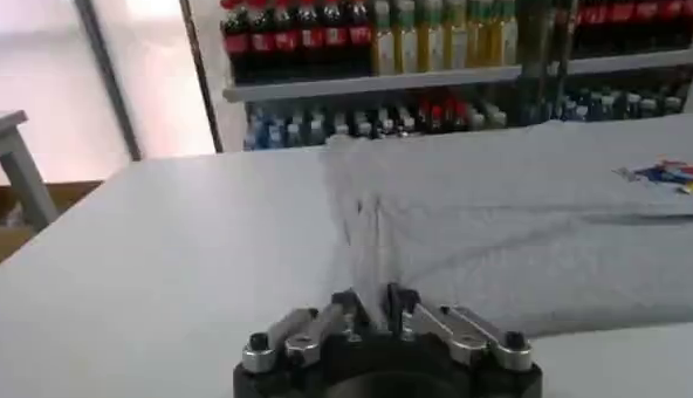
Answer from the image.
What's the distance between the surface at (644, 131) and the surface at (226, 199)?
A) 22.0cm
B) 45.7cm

B

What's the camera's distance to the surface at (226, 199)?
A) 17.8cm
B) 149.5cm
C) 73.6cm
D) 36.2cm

D

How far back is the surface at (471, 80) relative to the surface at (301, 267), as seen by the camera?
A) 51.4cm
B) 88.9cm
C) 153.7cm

B

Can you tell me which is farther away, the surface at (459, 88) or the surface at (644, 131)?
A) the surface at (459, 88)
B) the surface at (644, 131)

A

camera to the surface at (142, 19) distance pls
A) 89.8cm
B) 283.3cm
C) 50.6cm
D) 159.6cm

D

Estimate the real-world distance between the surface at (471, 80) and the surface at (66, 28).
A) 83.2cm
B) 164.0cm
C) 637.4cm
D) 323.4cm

B

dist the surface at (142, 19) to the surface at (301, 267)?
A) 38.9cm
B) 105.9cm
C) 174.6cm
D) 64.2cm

C

